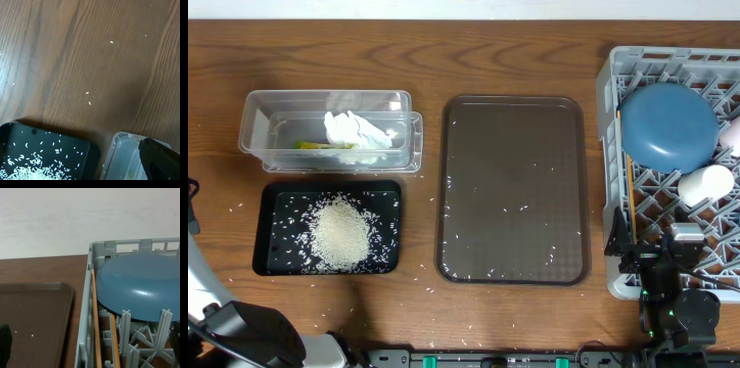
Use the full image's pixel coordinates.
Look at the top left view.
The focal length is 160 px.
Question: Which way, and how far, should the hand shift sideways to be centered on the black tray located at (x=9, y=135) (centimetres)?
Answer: left: 11.4 centimetres

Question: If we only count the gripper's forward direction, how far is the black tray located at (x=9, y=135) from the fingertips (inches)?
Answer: ~6.5 inches

